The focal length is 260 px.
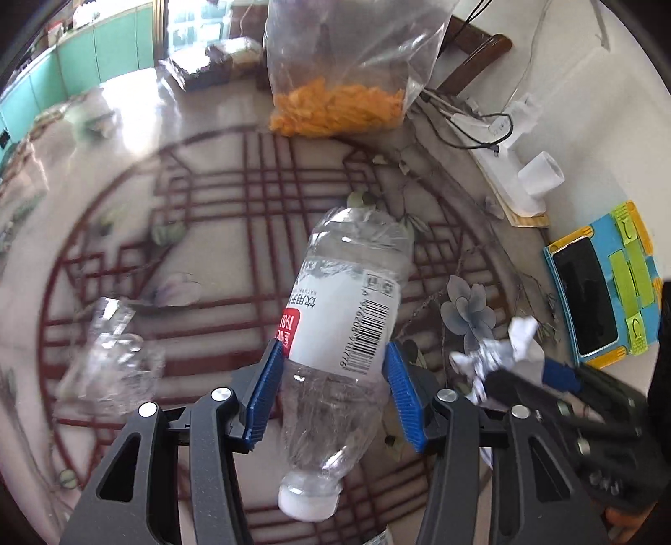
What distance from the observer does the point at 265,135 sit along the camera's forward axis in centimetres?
21.0

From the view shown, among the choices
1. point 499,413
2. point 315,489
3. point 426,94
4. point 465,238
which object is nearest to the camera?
point 499,413

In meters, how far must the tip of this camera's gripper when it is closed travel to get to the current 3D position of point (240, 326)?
0.062

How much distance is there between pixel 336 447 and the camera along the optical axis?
4.00 inches

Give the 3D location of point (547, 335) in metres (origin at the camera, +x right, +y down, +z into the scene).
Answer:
(0.267, 0.066, 0.238)

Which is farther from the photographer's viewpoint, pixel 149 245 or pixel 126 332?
pixel 149 245

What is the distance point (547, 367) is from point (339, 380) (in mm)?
135

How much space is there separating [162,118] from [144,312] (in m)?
0.211

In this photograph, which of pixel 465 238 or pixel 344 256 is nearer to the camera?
pixel 344 256

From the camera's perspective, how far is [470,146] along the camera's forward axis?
0.296 metres

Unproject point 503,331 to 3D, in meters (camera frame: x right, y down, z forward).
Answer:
(0.166, 0.048, 0.212)

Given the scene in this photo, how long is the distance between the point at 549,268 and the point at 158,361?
454mm

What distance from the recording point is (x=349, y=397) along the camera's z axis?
0.107 meters

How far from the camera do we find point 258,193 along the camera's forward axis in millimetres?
185

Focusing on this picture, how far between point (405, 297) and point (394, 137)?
19.9cm

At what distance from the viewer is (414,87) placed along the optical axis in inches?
7.93

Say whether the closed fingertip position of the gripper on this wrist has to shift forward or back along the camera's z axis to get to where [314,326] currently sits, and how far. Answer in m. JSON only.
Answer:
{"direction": "back", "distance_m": 0.018}

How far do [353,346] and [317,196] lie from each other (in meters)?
0.135

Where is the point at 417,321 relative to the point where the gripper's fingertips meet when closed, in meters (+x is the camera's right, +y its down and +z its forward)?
(0.062, -0.005, 0.056)

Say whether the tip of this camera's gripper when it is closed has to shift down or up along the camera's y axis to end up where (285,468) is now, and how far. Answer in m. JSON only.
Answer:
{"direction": "down", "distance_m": 0.078}

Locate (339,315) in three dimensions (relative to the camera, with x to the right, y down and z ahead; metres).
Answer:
(0.001, 0.014, 0.113)

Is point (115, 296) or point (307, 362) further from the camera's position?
point (115, 296)

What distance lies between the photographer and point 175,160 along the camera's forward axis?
174 millimetres

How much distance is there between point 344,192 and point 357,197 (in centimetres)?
1.2

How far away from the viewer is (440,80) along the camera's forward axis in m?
0.403

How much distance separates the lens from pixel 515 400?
0.309 feet

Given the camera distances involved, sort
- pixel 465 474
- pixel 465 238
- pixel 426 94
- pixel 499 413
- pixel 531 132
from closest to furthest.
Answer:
pixel 465 474 → pixel 499 413 → pixel 465 238 → pixel 531 132 → pixel 426 94
